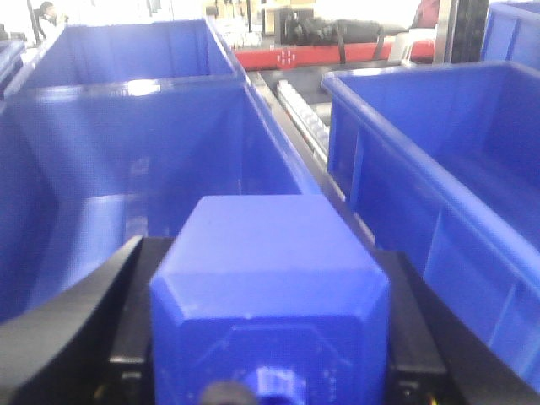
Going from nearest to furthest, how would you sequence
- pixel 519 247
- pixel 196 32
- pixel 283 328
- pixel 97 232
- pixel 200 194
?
pixel 283 328 → pixel 519 247 → pixel 97 232 → pixel 200 194 → pixel 196 32

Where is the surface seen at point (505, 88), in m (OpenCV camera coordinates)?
(0.420, -0.164, 0.713)

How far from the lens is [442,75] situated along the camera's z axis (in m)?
0.686

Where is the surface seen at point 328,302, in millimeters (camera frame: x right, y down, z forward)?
(11, 19, 69)

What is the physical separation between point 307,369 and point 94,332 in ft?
0.128

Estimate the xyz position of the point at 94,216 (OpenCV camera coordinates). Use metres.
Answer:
(-0.245, 0.048, 0.625)

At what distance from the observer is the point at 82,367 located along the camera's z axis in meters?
0.072

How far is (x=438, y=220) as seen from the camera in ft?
1.298

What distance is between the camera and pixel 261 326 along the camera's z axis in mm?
66

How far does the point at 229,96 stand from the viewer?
62.6 centimetres

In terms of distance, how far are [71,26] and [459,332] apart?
1054mm

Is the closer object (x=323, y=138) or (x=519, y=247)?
(x=519, y=247)

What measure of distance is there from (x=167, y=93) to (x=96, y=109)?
102 mm

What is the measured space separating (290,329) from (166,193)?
24.61 inches

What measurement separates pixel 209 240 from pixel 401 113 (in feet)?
2.207

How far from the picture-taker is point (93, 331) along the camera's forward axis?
2.99 inches

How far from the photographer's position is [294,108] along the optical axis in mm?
985

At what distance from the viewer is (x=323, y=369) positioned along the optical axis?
0.226 ft

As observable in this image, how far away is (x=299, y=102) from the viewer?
1012 millimetres

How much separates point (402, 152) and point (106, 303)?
0.401 m

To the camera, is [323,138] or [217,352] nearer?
[217,352]

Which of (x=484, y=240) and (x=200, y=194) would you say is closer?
(x=484, y=240)

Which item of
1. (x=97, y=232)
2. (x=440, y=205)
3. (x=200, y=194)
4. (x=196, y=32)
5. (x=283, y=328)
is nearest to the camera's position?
(x=283, y=328)
